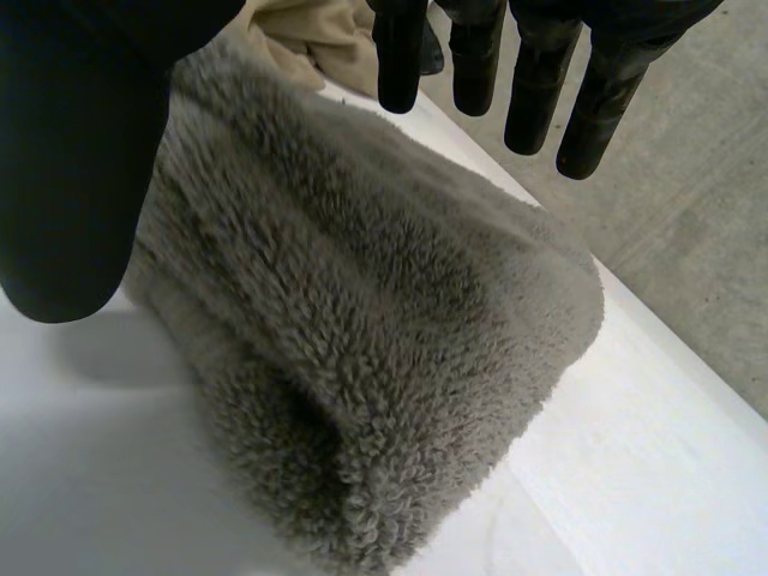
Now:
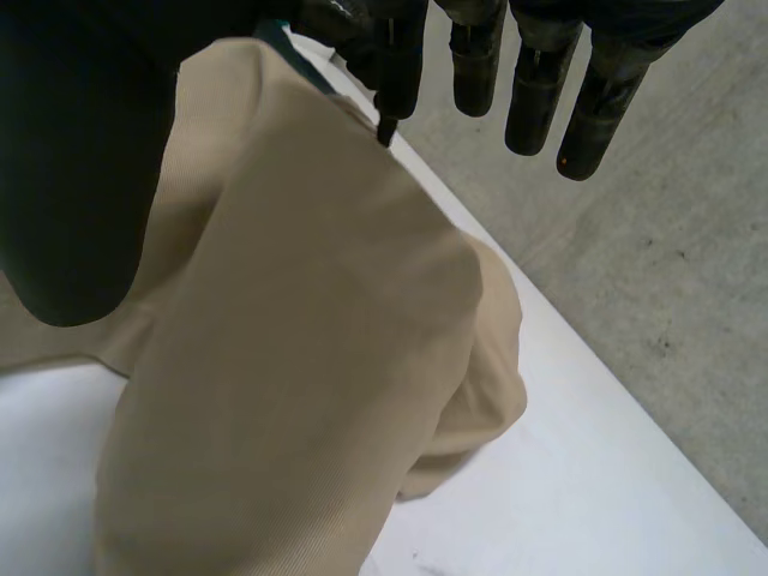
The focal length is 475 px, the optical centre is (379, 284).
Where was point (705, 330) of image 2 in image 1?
out of view
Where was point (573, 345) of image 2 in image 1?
[685, 353]
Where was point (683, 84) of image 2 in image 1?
out of view
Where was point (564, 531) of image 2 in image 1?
out of view
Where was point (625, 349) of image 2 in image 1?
[745, 359]
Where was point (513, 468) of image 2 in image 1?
[695, 490]
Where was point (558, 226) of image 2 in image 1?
[656, 224]
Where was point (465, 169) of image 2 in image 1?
[543, 169]
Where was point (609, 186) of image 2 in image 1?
[716, 178]
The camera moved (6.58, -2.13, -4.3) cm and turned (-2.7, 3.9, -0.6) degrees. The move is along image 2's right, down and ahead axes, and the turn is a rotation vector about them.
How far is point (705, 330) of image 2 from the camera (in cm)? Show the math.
In image 1: out of view, so can't triangulate
Depth by eye ≈ 58.2 cm
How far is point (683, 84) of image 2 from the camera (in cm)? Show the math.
In image 1: out of view, so can't triangulate
Depth by eye ≈ 59.5 cm
